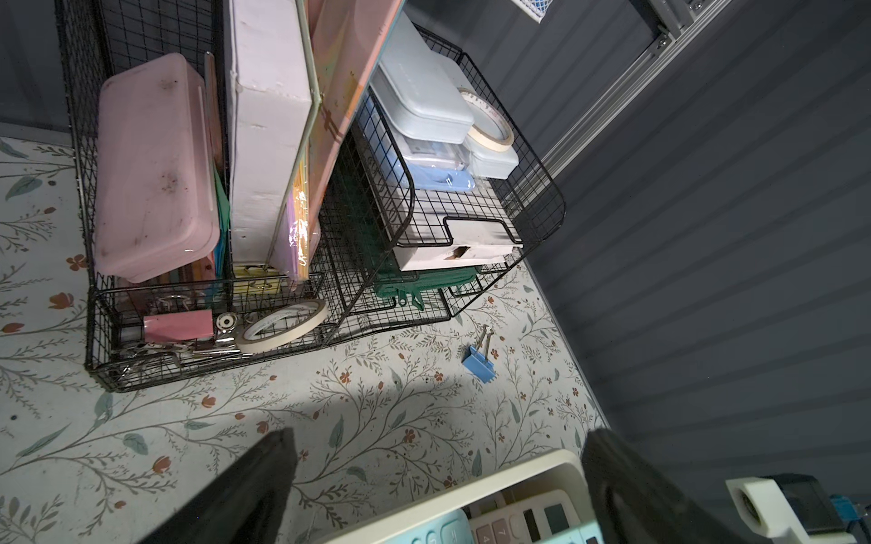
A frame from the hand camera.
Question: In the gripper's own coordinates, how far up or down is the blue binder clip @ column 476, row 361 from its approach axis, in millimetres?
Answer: 240 millimetres down.

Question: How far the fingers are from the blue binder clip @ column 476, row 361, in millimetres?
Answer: About 389 millimetres.

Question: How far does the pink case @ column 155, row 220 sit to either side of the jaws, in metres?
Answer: 0.216 metres to the left.

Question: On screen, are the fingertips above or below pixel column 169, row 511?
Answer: Above.

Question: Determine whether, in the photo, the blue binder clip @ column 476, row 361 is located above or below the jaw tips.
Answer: Above.

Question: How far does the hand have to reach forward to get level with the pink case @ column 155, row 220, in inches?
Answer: About 6.5 inches.

